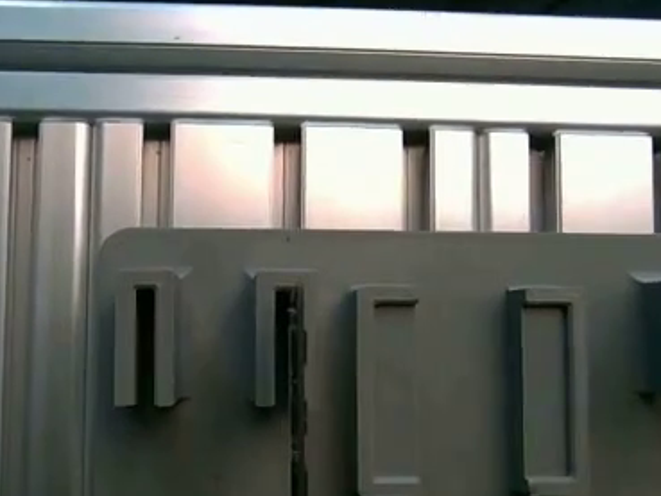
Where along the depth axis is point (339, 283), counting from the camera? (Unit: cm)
~20.8 centimetres.
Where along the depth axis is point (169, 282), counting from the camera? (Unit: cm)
~18.0 centimetres.
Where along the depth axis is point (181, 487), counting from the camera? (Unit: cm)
~19.5 centimetres.
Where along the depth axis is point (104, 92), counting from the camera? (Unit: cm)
~21.0 centimetres.
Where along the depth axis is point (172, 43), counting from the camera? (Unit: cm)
~21.5 centimetres.
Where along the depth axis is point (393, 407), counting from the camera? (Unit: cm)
~19.9 centimetres.
